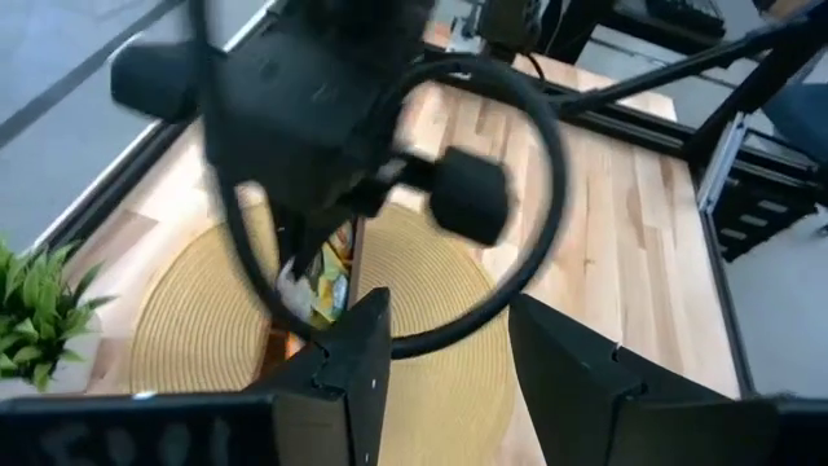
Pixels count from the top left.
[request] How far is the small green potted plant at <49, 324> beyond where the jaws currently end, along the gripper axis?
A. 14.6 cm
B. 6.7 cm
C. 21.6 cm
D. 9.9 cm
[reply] A
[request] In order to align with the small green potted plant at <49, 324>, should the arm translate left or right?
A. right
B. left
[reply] B
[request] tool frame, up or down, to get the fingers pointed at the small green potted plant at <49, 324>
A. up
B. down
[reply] B
